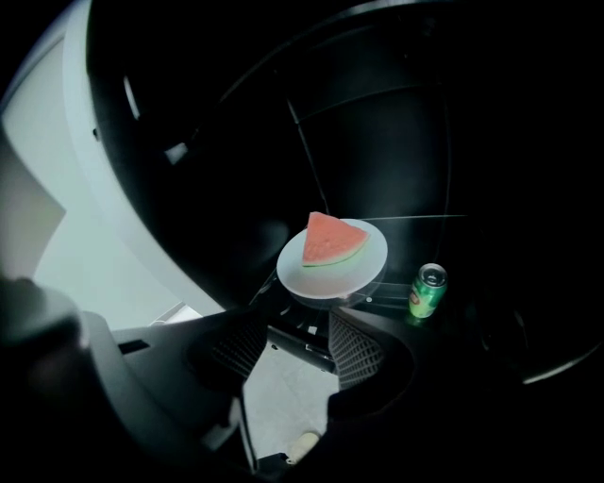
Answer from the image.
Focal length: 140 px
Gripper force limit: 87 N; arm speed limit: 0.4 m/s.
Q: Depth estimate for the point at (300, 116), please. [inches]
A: It's roughly 9.7 in from the lens.
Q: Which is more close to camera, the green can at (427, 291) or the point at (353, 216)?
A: The green can at (427, 291).
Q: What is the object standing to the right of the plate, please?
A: A green drink can.
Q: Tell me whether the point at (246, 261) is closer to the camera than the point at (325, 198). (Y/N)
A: Y
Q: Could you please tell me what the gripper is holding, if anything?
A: Nothing; it appears empty.
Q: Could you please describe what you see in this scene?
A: The view is a dark, wide-angle shot with black gripper fingers at the bottom. Beyond them, a wedge of watermelon sits on a white plate, with a green can to its right. The surroundings are mostly black, with a pale, bright area on the left.
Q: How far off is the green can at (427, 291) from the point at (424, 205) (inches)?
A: 7.0 in
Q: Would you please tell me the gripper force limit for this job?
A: The gripper force limit is 87 N.
